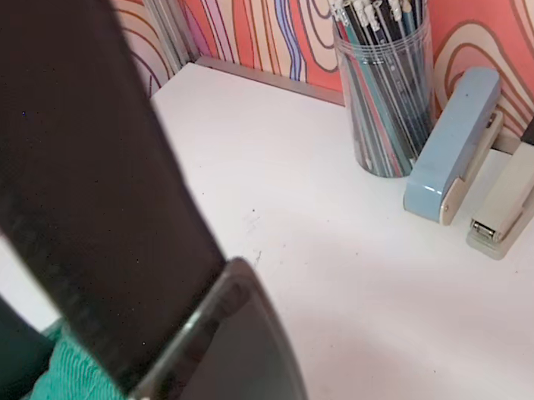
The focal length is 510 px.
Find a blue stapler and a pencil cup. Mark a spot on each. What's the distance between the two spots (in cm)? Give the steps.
Blue stapler: pixel (467, 126), depth ≈ 46.6 cm
Pencil cup: pixel (386, 70), depth ≈ 43.9 cm
Gap in the image plane ≈ 9.1 cm
Depth gap = 46.6 − 43.9 = 2.7 cm
Straight-line distance = √(gap in the image plane² + depth gap²) = √(9.1² + 2.7²) = 9.5 cm
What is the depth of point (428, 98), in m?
0.481
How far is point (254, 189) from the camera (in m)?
0.557
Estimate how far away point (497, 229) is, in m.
0.418
